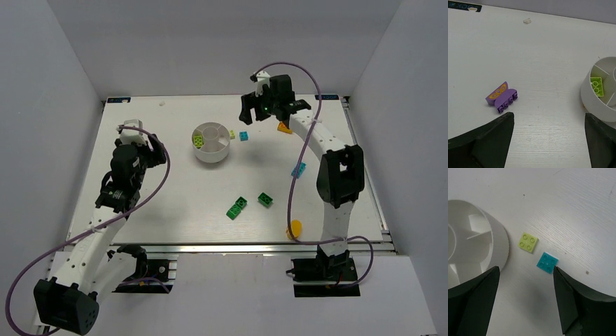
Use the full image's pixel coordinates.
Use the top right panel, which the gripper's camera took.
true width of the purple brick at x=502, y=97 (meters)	0.06
